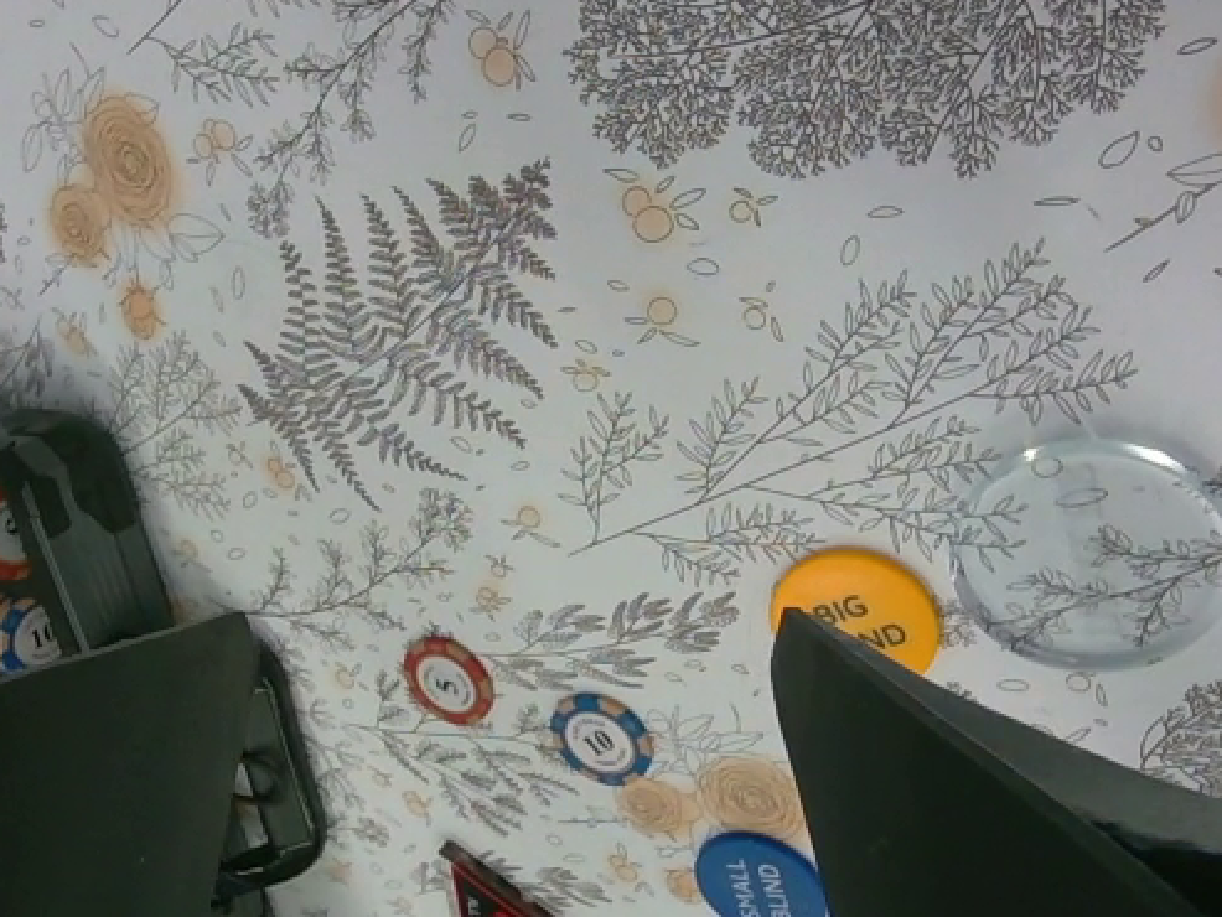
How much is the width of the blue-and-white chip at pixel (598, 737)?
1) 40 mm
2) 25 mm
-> 1) 40 mm
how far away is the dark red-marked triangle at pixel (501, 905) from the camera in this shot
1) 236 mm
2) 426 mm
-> 2) 426 mm
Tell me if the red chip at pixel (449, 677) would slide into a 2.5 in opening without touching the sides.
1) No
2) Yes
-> 2) Yes
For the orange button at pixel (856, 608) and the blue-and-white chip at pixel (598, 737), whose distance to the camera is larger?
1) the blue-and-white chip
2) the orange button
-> 1) the blue-and-white chip
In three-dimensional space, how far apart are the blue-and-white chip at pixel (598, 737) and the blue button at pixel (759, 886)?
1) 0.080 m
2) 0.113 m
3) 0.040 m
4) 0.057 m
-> 1) 0.080 m
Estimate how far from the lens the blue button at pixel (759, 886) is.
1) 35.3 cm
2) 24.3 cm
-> 1) 35.3 cm
